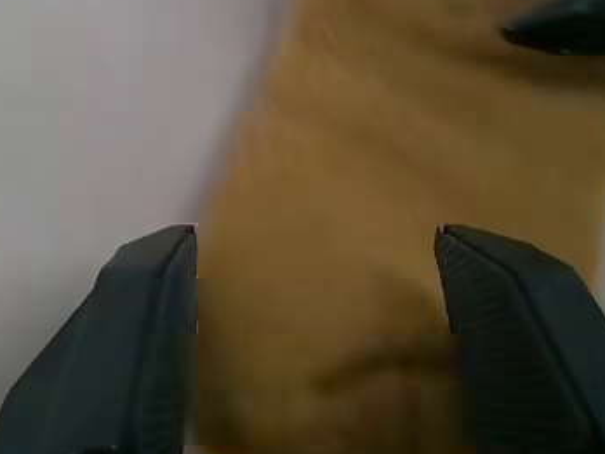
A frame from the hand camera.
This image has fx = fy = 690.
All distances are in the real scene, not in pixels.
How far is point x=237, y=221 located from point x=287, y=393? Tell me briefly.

Somewhere around 3.2cm.

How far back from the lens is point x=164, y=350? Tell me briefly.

About 7.3cm.

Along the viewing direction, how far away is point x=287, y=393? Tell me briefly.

9.3cm.

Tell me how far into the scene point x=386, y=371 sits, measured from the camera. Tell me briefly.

Around 9.8cm.

